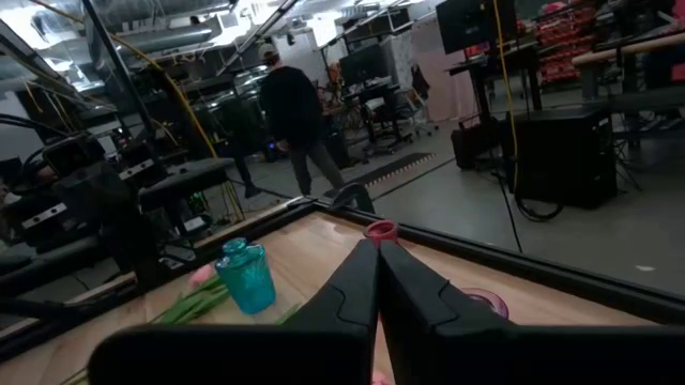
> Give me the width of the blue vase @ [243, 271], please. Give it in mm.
58 millimetres or so.
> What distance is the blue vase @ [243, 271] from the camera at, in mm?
Roughly 456 millimetres.
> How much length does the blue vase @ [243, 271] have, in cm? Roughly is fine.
Around 10 centimetres long.
